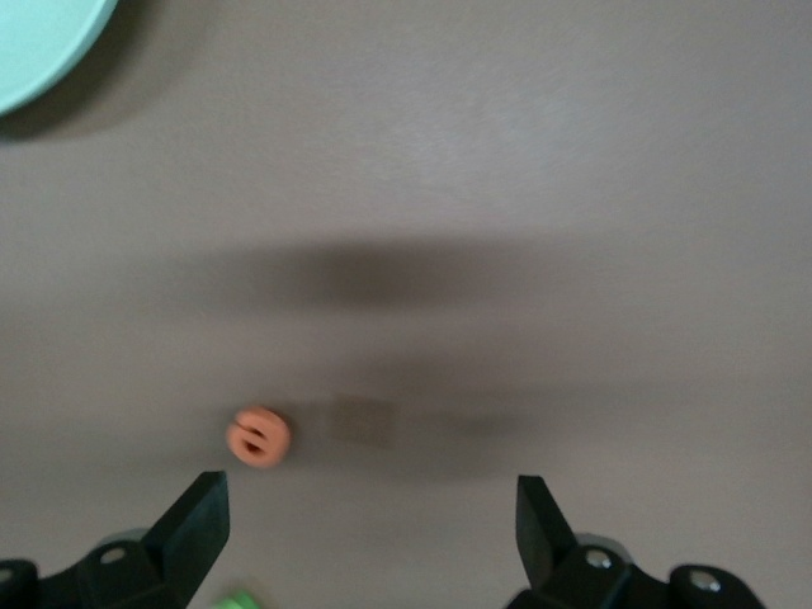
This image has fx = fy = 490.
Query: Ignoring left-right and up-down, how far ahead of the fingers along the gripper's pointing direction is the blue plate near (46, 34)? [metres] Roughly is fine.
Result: The blue plate near (46, 34): 0.05 metres.
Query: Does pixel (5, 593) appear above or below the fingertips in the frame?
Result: In the frame, pixel (5, 593) is below the fingertips.
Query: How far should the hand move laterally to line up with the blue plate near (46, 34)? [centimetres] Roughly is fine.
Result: Something like 13 centimetres left.
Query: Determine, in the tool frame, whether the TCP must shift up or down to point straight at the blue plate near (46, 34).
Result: Shift up.
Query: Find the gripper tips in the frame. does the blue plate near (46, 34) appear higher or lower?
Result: In the frame, the blue plate near (46, 34) appears higher than the gripper tips.
